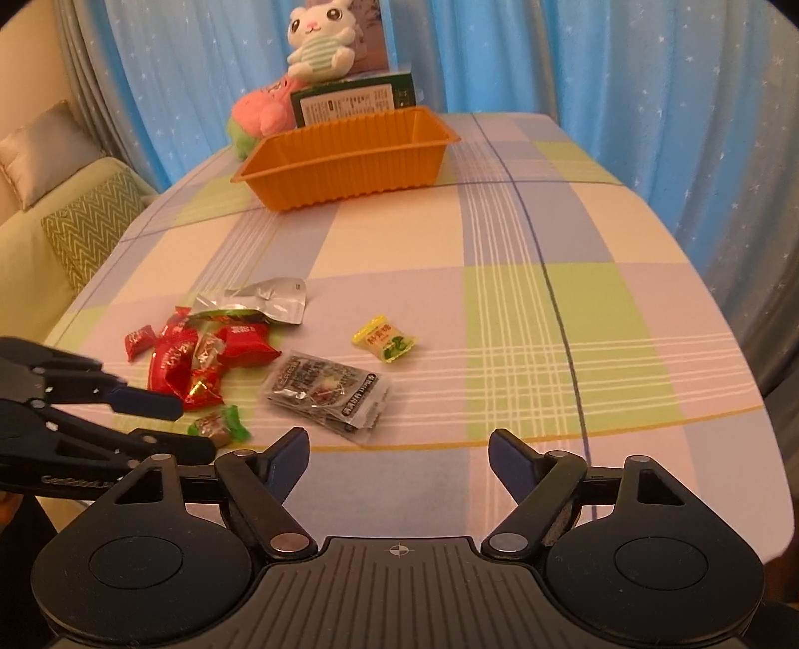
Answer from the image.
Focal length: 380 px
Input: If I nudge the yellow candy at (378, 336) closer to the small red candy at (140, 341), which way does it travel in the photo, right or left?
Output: Left
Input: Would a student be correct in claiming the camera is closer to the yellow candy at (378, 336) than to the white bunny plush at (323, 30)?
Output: Yes
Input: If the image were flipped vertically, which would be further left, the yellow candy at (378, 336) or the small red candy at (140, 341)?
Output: The small red candy
